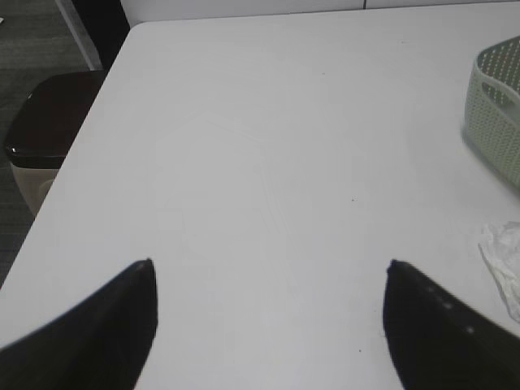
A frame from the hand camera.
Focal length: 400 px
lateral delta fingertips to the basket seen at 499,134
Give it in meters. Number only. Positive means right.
0.217
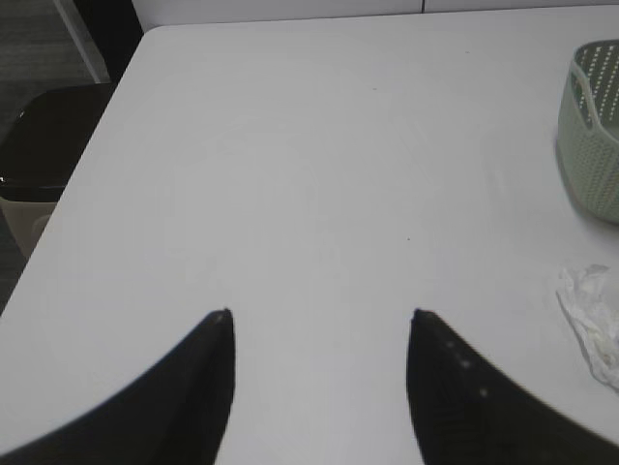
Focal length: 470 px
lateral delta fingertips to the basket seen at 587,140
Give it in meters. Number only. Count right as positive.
0.208
